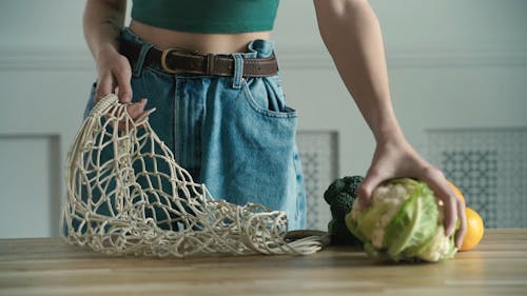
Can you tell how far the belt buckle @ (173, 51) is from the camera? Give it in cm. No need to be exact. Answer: Somewhere near 244 centimeters.
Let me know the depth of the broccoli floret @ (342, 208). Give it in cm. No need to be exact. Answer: 213 centimeters or so.
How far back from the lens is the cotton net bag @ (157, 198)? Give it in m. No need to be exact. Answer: 2.18 meters or so.
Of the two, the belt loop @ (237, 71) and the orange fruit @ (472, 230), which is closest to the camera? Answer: The orange fruit is nearer.
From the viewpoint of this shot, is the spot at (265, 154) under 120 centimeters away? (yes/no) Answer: no
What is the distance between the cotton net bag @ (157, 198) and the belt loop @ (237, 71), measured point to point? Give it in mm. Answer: Close to 371 millimeters.
